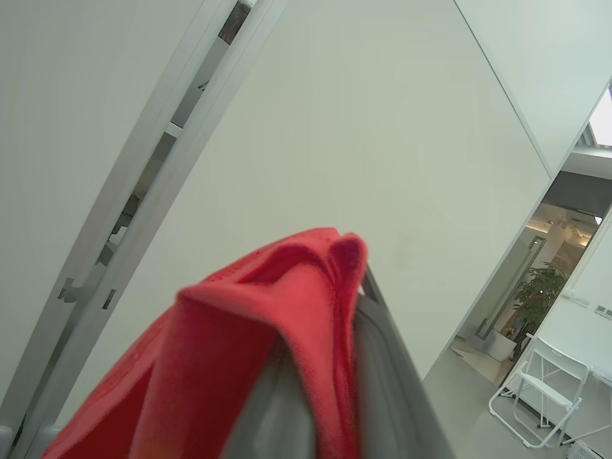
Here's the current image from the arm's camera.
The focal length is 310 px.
The spot at (593, 160) further away than the spot at (16, 167)? Answer yes or no.
yes
Tell me the distance between the camera and the spot at (486, 356). Reply in plain English.
It's 317 centimetres away.
What is the depth separation between the spot at (27, 134) and the spot at (535, 393), the farther of the two? Reply in plain English.
By about 184 centimetres.
